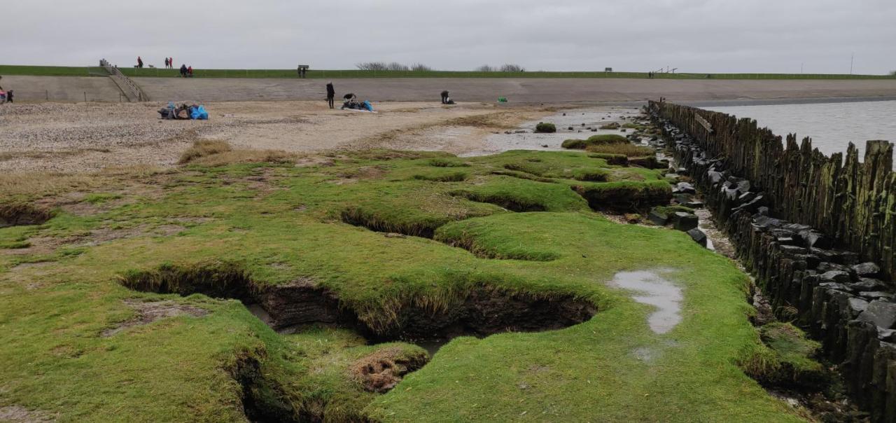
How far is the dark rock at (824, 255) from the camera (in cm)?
947.3
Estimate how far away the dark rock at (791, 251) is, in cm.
946.1
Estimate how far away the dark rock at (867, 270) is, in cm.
874.2
